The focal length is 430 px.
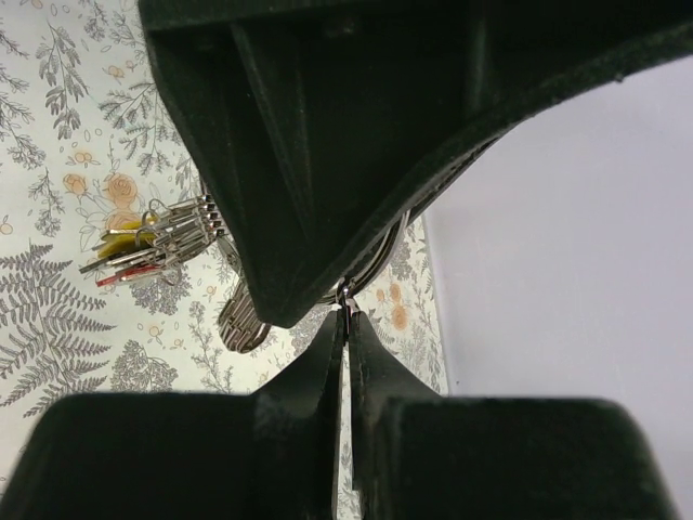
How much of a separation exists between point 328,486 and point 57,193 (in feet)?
1.304

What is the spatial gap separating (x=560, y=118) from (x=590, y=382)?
40.7cm

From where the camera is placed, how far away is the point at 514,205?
2.304ft

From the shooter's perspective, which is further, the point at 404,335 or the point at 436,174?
the point at 404,335

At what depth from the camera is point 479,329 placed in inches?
29.73

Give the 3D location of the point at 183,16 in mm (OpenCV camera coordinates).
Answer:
(-29, -44, 74)

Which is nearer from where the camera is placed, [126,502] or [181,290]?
[126,502]

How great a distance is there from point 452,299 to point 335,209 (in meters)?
0.725

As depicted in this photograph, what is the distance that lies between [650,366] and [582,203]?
250 mm

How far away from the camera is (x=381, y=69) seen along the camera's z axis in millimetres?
76

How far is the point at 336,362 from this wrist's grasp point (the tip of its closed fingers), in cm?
5.1

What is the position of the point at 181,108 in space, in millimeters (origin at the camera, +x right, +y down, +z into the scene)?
(-35, -32, 86)

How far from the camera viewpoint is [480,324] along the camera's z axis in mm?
753

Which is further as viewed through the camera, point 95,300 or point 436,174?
point 95,300

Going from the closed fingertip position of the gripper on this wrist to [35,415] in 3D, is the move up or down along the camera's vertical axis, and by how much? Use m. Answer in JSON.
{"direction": "down", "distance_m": 0.098}

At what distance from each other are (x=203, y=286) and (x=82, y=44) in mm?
254

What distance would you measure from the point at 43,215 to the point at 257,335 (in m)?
0.300

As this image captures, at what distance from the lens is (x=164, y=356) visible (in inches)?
15.89

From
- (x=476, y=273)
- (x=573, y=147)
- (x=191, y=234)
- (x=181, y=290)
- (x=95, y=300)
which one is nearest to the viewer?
(x=191, y=234)

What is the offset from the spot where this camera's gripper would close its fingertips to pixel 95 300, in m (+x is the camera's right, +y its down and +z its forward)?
(-0.223, 0.013, 0.219)

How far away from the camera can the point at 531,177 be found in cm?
68.3

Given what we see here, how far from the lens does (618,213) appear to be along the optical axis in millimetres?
602

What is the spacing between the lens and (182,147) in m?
0.451

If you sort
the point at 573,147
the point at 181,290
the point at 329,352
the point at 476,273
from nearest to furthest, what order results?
the point at 329,352 → the point at 181,290 → the point at 573,147 → the point at 476,273

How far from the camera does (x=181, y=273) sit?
1.412ft

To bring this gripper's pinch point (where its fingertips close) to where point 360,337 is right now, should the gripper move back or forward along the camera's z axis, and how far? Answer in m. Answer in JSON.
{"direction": "back", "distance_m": 0.037}

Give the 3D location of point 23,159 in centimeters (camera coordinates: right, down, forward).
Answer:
(-27.0, -8.7, 34.5)
